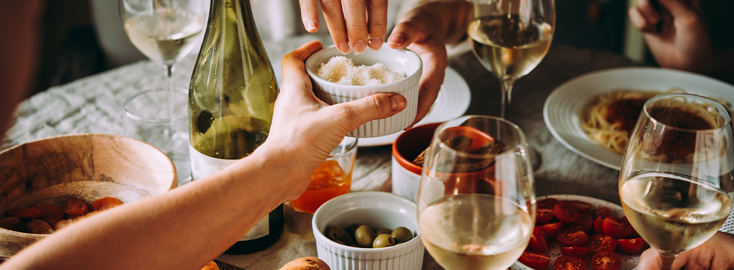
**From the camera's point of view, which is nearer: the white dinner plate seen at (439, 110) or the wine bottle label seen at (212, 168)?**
The wine bottle label is closer.

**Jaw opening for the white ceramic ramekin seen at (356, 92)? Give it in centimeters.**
Best guess: 8.6 centimeters.

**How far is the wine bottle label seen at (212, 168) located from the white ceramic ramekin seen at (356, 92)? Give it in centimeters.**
Roughly 13.2 centimeters in a straight line.

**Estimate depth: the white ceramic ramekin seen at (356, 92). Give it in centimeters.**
About 48.2 centimeters.

